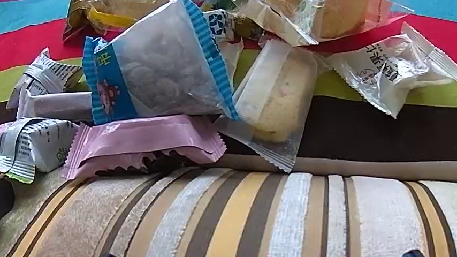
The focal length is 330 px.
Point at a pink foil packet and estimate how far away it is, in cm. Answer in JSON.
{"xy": [127, 142], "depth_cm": 15.7}
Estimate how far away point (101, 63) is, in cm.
15.8
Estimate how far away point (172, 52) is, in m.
0.163
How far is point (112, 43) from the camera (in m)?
0.156
